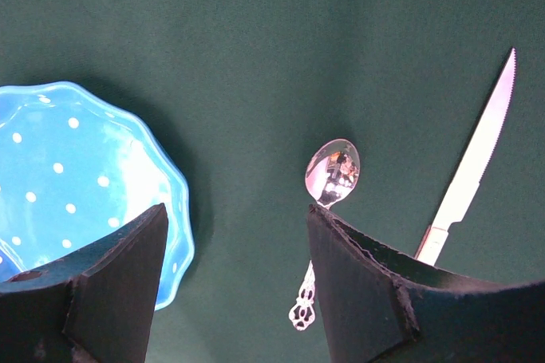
After the wrist spins the camera half a turn around its viewing axis, where would the knife at (464, 187) be relative to the spoon at (332, 173): right or left?
Left.
Which edge should a side-to-side scan start from, right or left, if the knife at (464, 187) is meant to come after the spoon at (332, 173)?
Left.
